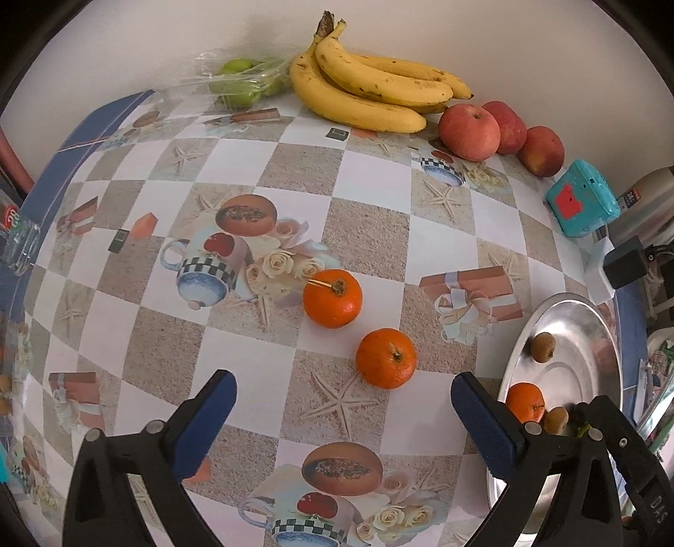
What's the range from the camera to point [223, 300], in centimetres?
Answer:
16.9 centimetres
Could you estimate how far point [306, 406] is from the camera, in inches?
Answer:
6.0 inches
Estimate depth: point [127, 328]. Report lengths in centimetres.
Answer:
15.1 centimetres
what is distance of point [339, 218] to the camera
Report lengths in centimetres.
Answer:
19.6 centimetres
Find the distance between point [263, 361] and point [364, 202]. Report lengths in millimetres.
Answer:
146 millimetres
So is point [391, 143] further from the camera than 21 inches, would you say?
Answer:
No
